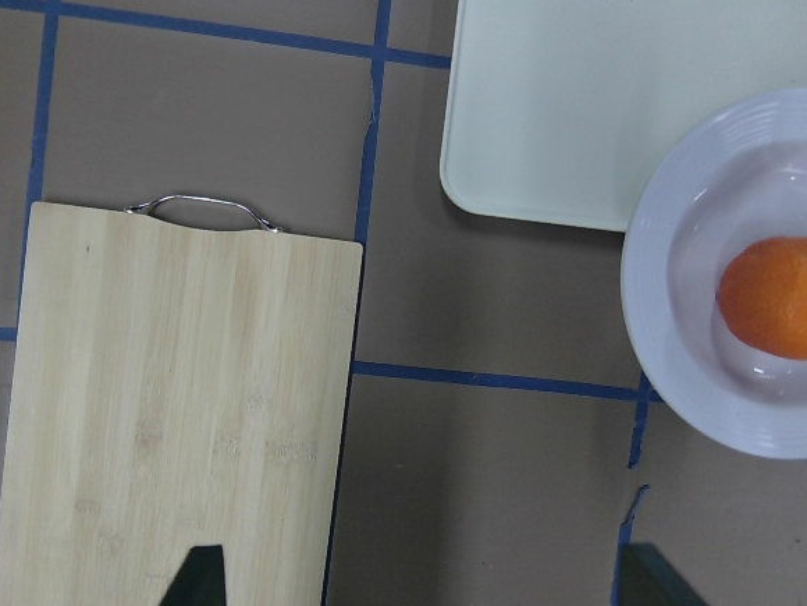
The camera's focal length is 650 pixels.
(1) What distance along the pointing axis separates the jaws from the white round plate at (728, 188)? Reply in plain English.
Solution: Estimated 10.1 inches.
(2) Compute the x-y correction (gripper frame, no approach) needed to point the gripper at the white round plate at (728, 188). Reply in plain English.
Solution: The sideways and vertical offset from the gripper's axis to the white round plate at (728, 188) is 8.3 inches to the right and 4.6 inches up.
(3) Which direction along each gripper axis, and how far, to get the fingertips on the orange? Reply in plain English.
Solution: The move is 8.7 inches to the right, 2.2 inches up and 9.0 inches forward.
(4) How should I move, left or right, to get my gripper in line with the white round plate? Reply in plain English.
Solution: right
